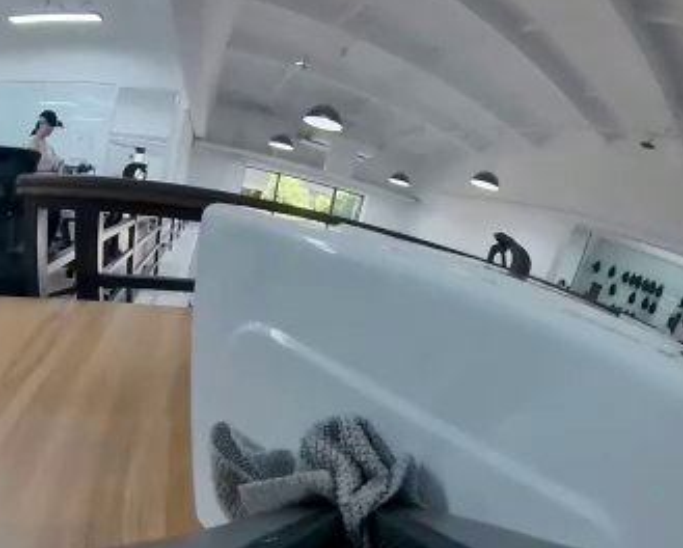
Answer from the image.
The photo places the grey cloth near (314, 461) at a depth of 4 inches.
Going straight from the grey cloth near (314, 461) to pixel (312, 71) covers 240 inches.
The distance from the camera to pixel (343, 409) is 4 inches.
